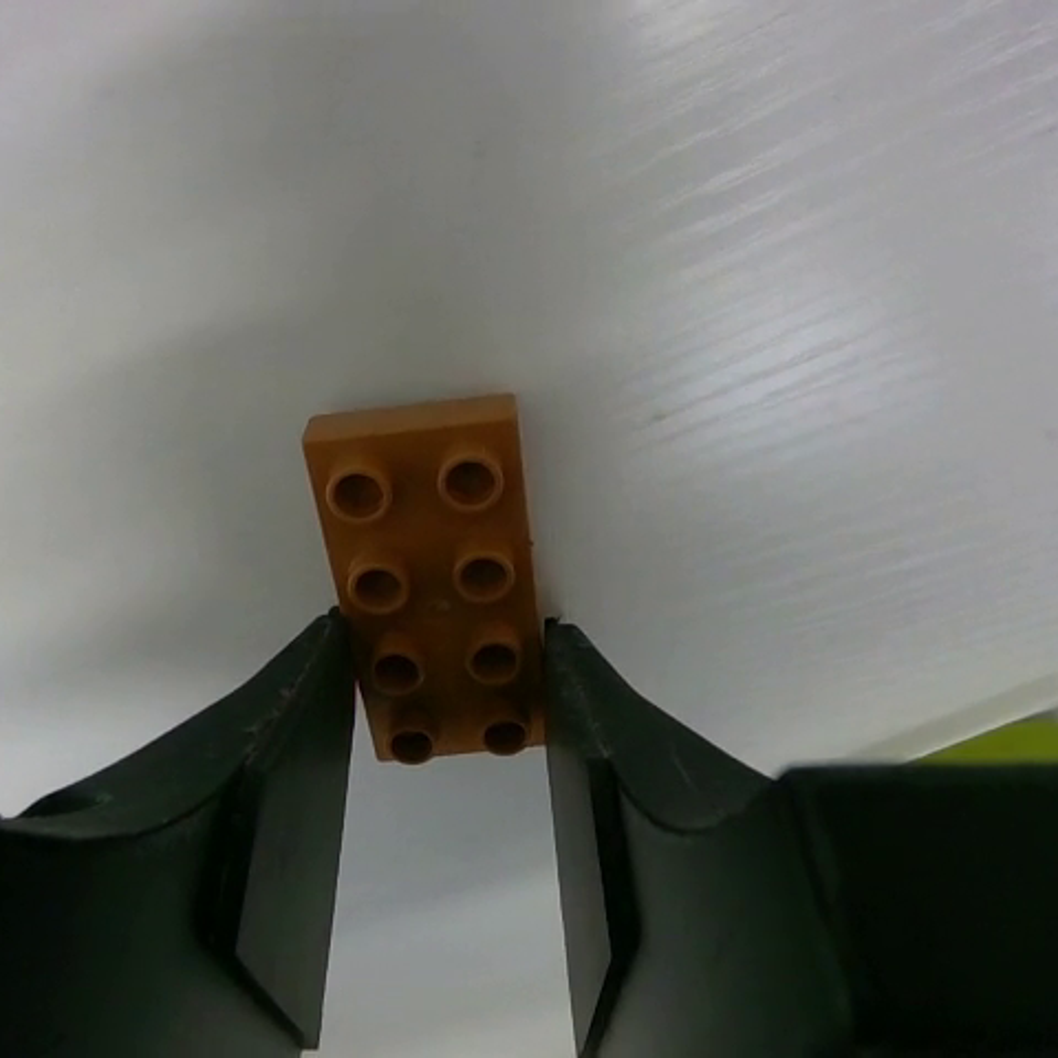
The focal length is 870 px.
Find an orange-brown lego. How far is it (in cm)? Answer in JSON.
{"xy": [419, 486], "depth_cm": 12.7}
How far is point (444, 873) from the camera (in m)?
0.18
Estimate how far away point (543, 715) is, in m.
0.14
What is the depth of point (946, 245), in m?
0.12
